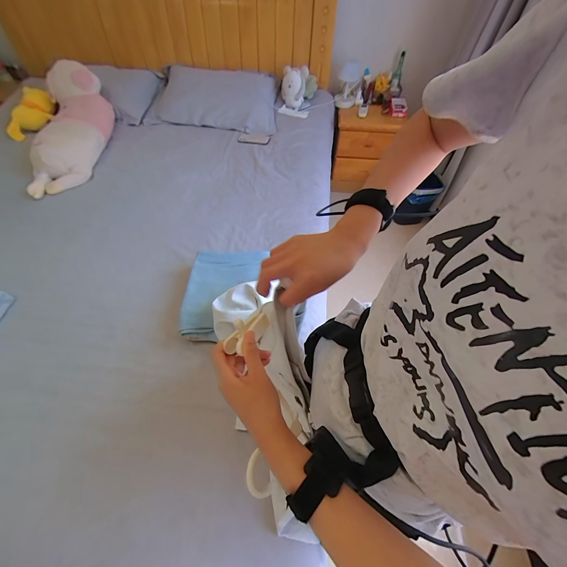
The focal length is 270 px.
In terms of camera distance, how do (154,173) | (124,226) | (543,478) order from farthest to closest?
(154,173) → (124,226) → (543,478)

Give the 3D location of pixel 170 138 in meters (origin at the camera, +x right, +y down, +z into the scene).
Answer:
(-0.557, -0.716, 1.319)

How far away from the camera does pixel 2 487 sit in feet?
1.868

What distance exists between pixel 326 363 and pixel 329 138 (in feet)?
4.875

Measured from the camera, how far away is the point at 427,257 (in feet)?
0.635

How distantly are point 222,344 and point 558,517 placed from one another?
0.927ft

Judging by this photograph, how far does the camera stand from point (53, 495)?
0.566 metres

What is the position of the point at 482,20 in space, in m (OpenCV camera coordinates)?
(0.768, -1.017, 1.031)

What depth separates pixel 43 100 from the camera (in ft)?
3.981

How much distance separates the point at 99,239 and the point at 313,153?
1.049 metres

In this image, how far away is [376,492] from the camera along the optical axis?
0.306m

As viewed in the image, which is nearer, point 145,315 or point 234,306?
point 234,306

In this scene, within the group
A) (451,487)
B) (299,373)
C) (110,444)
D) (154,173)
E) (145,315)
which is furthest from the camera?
(154,173)

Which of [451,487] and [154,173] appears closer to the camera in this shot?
[451,487]

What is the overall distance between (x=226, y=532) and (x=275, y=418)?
43.1 centimetres

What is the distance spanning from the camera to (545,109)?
0.151 meters

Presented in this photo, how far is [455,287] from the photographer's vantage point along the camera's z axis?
0.173 metres

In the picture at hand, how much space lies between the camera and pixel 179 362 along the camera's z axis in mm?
732

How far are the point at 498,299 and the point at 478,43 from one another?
145.1cm

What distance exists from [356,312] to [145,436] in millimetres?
590

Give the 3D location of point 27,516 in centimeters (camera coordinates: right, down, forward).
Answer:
(-52.5, 47.8, 54.8)

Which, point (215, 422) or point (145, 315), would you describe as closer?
point (215, 422)

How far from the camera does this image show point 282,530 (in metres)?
0.518
